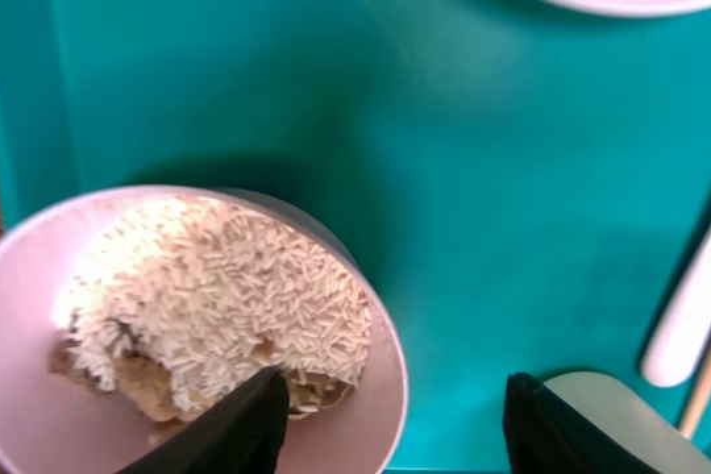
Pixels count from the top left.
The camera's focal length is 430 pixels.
The side of the gripper that the teal tray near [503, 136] is on is the right.
The left/right displacement of the bowl near [58, 429] relative to the tool tip is 4in left.
Counting only the direction the gripper points, the teal tray is ahead of the jaw tips by 3in.
